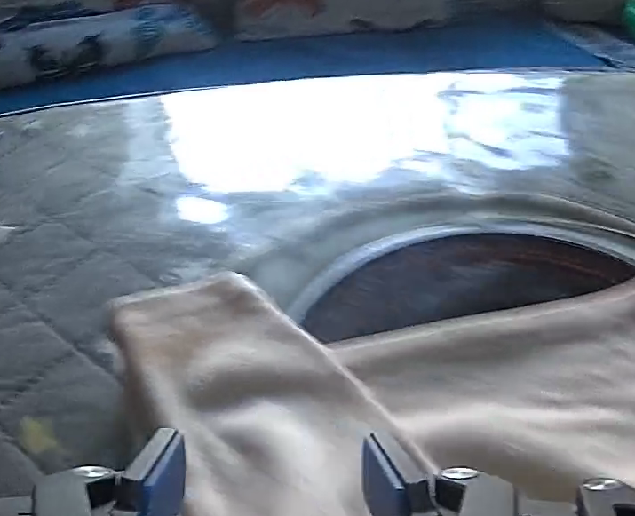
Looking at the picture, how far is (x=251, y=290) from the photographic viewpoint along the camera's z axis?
0.29 m

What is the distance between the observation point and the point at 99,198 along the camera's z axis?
0.40 m

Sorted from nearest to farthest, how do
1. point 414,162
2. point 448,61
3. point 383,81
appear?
point 414,162
point 383,81
point 448,61

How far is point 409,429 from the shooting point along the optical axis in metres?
0.25

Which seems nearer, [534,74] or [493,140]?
[493,140]

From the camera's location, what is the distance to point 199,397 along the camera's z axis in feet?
0.81

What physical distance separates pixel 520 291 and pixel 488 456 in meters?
0.11

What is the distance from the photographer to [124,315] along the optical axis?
0.954ft

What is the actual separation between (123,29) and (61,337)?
53.03 inches

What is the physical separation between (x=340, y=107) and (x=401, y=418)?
295mm

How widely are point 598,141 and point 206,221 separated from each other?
0.29 meters

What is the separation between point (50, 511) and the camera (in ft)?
0.28

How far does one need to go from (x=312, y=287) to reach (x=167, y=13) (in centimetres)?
140.6

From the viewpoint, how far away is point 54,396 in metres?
0.27

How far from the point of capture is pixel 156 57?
1.50 metres

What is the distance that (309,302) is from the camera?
12.58 inches

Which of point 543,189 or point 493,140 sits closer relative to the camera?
point 543,189

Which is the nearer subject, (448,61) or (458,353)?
(458,353)

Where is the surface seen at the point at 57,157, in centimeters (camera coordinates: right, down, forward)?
(-18.6, -7.3, 44.7)

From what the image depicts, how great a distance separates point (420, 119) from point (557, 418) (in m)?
0.28

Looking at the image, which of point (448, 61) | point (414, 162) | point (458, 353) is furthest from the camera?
point (448, 61)

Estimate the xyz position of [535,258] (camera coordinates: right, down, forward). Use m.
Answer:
(0.118, 0.000, 0.346)

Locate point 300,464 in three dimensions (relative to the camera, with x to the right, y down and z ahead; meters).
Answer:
(-0.005, 0.071, 0.219)
